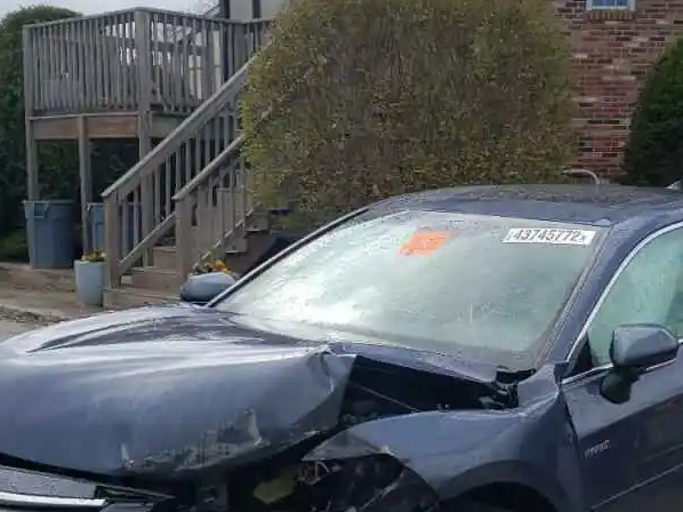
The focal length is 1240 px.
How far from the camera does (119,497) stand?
10.5ft

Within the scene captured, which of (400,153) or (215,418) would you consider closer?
(215,418)

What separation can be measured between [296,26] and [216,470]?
755 cm

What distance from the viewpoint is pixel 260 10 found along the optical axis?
1680 cm

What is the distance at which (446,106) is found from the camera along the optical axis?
391 inches

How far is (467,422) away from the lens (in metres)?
3.48

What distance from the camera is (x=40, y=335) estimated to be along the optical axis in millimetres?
4224

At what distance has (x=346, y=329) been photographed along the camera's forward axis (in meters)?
4.24

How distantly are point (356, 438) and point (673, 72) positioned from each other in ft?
29.7

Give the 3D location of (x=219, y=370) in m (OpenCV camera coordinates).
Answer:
(-0.34, 0.32, 3.45)

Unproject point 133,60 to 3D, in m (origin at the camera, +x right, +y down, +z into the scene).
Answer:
(-2.35, -2.20, 14.36)

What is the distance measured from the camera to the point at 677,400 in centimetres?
416

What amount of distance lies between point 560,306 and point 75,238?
1287cm

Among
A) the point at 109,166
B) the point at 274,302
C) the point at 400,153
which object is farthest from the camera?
the point at 109,166

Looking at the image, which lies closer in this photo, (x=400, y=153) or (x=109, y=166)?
(x=400, y=153)

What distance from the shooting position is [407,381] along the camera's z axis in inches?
143

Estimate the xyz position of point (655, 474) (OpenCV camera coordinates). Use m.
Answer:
(1.05, 0.73, 4.04)

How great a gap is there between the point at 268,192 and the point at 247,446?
7.49m

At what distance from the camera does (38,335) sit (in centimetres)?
423

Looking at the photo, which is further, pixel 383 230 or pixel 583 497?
pixel 383 230

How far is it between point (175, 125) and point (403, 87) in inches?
199

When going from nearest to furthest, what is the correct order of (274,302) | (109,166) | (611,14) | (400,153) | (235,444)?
(235,444) → (274,302) → (400,153) → (611,14) → (109,166)

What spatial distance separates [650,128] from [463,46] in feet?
8.18
